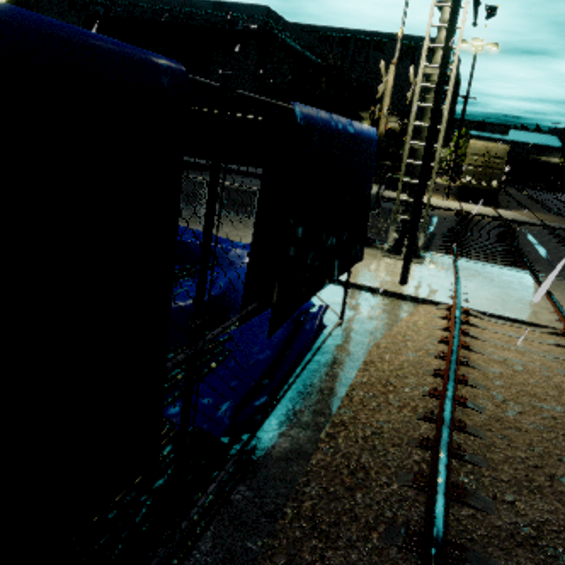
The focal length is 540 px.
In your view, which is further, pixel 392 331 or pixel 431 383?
pixel 392 331

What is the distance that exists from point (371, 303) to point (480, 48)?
2844 centimetres

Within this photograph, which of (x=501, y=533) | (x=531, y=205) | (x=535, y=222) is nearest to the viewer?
(x=501, y=533)

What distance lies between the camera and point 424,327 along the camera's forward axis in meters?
9.26

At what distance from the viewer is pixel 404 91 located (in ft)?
202

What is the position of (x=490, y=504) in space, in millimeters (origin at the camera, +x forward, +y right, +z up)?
(4690, 1777, -1858)

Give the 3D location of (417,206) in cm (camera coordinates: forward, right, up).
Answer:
(1106, 284, 159)

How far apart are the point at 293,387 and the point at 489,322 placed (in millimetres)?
5150

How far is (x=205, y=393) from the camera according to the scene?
5.98 metres

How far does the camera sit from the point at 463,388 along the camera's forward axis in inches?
271

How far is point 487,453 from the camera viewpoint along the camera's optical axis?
17.9 ft

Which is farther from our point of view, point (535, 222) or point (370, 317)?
point (535, 222)

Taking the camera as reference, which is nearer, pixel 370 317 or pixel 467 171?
pixel 370 317

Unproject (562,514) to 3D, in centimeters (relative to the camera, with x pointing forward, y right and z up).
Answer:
(469, 240, -196)

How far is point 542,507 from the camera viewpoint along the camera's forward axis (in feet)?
15.6

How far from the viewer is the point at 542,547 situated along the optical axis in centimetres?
428

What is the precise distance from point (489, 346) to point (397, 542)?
5359mm

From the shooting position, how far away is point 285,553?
404cm

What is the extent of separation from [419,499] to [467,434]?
4.64 feet

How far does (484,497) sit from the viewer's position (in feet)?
15.6

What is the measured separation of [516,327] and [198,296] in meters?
8.36

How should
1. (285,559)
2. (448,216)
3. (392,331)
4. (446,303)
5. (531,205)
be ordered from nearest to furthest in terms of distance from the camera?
(285,559), (392,331), (446,303), (448,216), (531,205)

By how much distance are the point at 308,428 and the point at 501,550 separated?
2190mm
